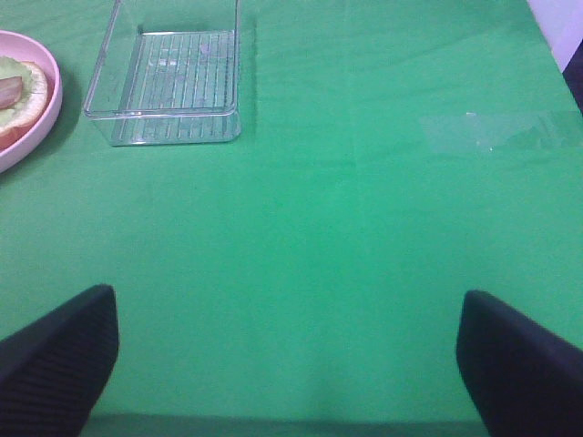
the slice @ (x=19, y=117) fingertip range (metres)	0.408
